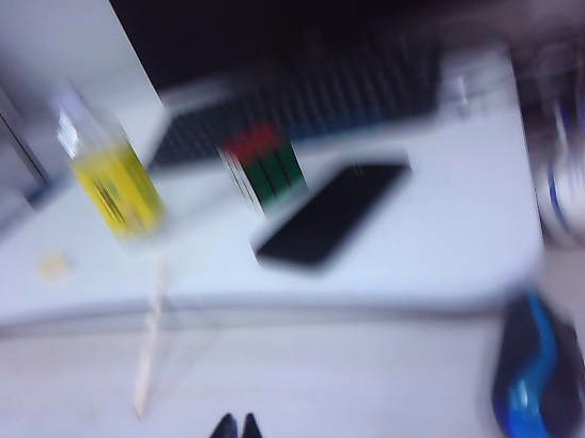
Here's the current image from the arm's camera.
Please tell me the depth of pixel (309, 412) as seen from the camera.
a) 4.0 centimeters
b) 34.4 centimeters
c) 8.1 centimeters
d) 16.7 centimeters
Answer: b
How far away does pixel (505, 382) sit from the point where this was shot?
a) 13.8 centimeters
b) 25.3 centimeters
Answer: b
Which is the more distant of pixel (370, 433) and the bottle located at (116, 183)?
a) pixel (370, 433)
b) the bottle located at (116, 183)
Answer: b
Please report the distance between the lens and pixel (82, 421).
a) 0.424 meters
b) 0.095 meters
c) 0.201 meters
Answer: a
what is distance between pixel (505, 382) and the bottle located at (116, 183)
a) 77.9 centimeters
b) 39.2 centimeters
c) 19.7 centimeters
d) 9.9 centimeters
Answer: b
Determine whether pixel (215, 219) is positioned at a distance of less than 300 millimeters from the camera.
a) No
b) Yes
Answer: a
